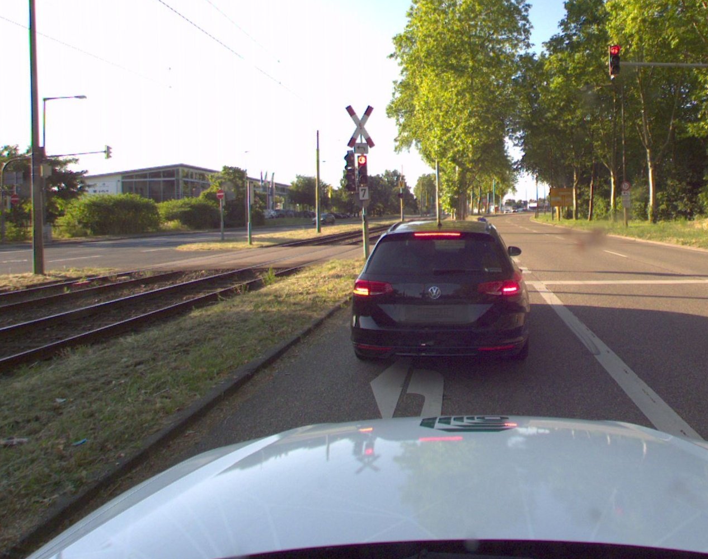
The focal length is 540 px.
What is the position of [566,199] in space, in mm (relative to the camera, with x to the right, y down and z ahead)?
(26423, -9566, 62651)

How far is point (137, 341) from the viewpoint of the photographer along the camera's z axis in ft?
23.3

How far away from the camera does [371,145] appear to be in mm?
15565

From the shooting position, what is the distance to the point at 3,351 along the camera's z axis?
317 inches

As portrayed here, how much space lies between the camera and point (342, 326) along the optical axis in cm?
776

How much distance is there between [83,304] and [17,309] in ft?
3.52

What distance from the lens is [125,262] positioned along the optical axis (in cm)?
2217

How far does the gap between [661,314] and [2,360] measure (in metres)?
8.60

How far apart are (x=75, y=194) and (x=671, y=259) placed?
43.6 m

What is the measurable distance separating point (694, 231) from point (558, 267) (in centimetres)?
1445

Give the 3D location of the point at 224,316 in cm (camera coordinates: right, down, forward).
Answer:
(-171, 47, 828)

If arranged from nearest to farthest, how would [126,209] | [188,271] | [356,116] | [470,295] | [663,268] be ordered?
[470,295] → [663,268] → [356,116] → [188,271] → [126,209]

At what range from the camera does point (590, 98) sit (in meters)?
40.3

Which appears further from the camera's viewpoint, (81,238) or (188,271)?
(81,238)

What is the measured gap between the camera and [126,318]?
398 inches

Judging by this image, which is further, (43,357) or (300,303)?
(300,303)

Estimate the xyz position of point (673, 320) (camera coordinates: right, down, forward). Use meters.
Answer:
(4.46, 0.60, 6.99)

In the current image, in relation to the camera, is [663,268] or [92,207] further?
[92,207]

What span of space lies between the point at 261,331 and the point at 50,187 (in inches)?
1743

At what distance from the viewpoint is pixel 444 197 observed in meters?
40.4

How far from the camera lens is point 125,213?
174 ft

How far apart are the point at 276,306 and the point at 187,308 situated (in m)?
2.20

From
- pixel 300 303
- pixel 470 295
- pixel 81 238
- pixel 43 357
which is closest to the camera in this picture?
pixel 470 295
